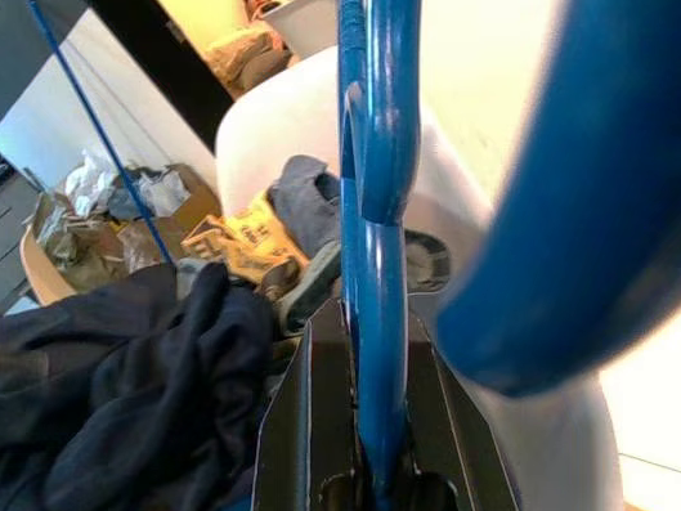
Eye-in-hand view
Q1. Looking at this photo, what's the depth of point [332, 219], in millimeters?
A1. Depth: 351 mm.

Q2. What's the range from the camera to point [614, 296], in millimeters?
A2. 139 mm or so.

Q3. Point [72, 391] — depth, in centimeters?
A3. I'd estimate 34.3 cm.

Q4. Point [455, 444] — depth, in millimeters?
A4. About 71 mm from the camera.

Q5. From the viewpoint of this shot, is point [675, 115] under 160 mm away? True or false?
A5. True.

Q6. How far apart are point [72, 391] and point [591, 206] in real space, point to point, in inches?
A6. ~13.4 in

